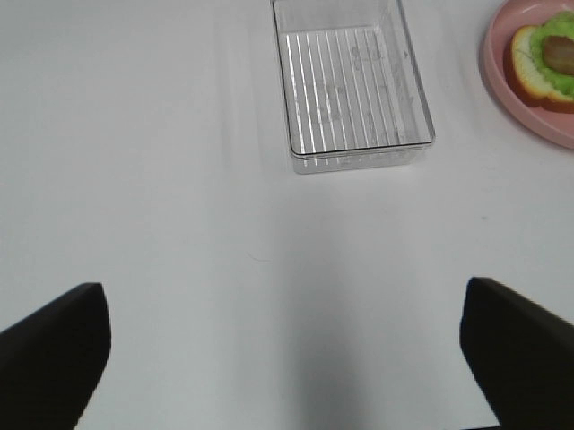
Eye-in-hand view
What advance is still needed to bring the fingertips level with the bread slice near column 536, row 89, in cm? 34.7 cm
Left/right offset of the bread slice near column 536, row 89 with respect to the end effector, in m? 0.254 m right
